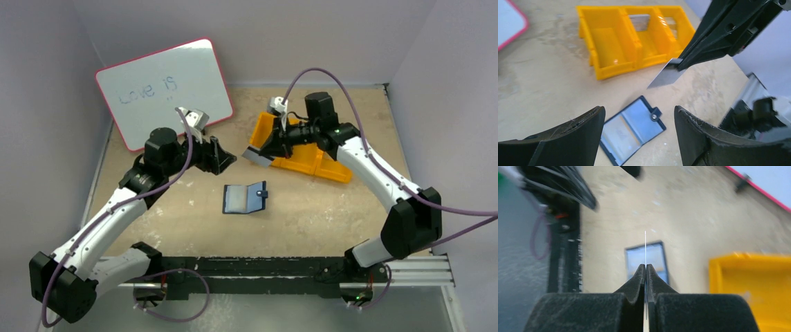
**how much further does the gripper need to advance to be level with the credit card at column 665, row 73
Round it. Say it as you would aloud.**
Three inches

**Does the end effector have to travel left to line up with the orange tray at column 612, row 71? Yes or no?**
Yes

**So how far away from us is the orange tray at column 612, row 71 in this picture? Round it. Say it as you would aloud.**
Fifteen inches

